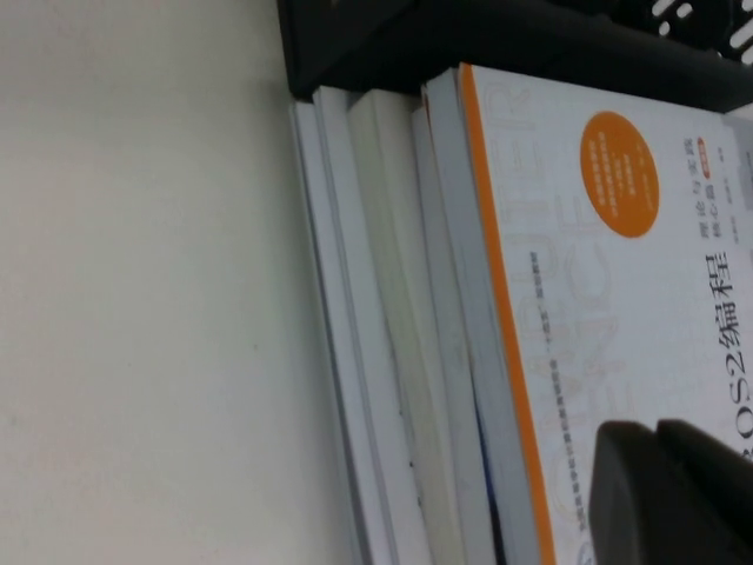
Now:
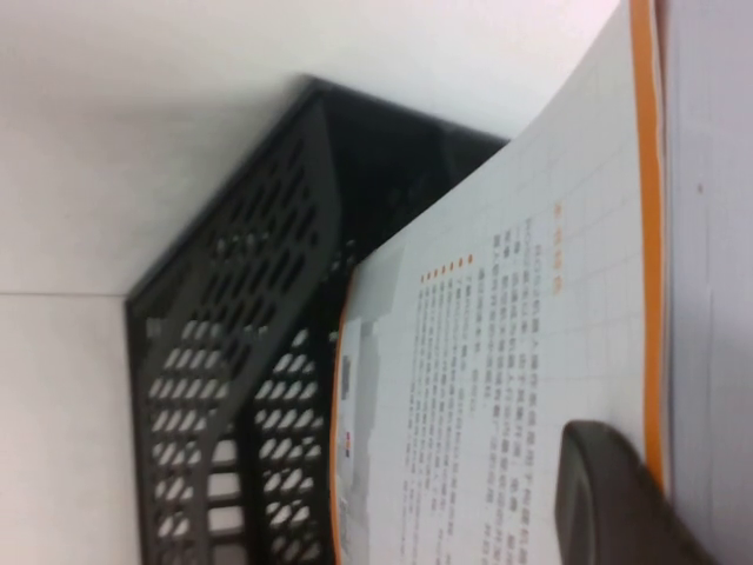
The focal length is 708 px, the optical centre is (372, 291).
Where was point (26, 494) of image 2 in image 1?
out of view
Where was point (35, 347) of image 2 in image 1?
out of view
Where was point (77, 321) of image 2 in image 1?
out of view
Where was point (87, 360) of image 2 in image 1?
out of view
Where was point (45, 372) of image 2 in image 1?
out of view
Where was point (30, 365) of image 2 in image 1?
out of view
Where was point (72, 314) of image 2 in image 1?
out of view
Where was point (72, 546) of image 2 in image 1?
out of view
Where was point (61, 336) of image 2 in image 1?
out of view
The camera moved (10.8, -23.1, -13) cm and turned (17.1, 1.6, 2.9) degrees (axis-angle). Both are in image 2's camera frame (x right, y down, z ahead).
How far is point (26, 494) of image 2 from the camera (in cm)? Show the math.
Match in image 1: out of view, so can't triangulate
Depth ≈ 46.7 cm
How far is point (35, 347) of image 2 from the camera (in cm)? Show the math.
Match in image 1: out of view, so can't triangulate
Depth ≈ 51.3 cm
